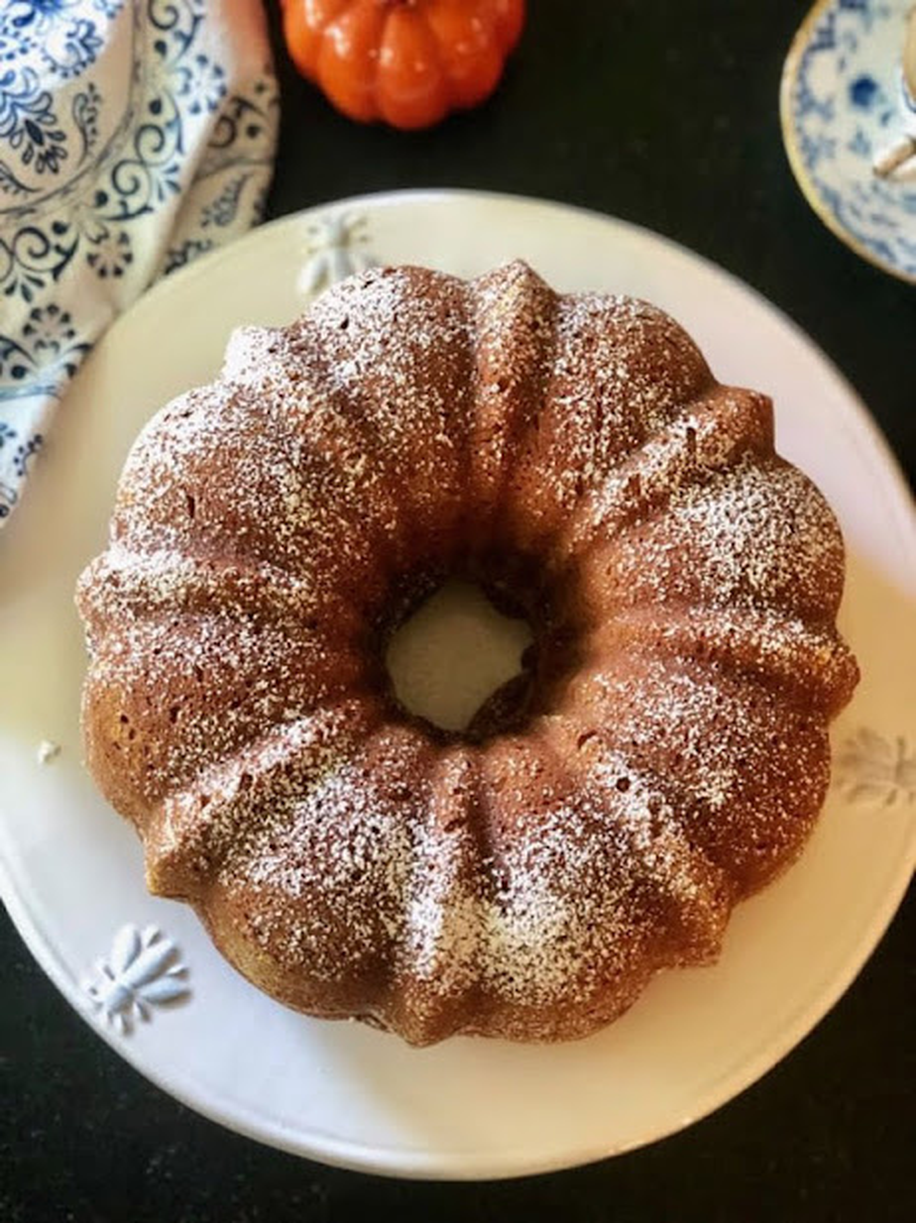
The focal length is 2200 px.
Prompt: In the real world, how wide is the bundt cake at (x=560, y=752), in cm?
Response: 25.0 cm

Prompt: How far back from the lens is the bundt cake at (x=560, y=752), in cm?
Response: 69.9 cm

